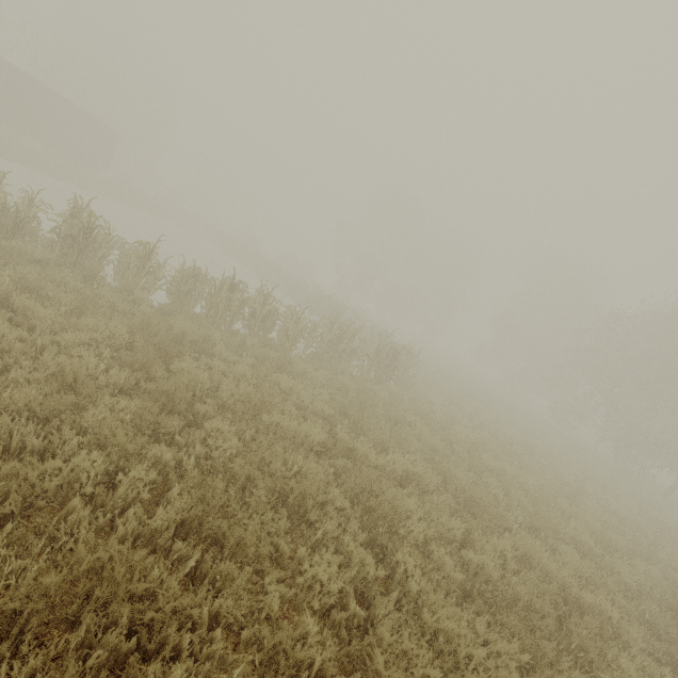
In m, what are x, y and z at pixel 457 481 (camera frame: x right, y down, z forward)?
(2.64, 3.16, 7.56)

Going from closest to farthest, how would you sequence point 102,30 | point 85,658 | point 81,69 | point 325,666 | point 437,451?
1. point 85,658
2. point 325,666
3. point 437,451
4. point 81,69
5. point 102,30

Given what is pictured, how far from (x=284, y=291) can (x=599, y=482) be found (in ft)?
67.8

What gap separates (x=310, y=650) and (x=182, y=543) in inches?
64.7

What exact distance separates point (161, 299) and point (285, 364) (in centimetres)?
556

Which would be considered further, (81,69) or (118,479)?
(81,69)

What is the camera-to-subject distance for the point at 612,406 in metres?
21.7

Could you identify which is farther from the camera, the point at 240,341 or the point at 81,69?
the point at 81,69

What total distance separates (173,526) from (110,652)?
1051 millimetres

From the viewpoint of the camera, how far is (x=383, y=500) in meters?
4.97

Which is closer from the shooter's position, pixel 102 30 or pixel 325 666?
pixel 325 666

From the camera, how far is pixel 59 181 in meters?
24.9

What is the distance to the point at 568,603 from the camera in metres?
5.34

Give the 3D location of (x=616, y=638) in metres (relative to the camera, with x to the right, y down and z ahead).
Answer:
(4.57, 4.92, 5.59)

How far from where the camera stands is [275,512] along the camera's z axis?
4.11 m

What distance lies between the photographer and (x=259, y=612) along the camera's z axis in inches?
126

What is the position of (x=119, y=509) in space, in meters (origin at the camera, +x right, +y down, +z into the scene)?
(-2.23, 1.73, 3.47)

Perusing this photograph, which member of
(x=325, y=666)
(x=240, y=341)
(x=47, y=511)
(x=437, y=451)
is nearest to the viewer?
(x=325, y=666)
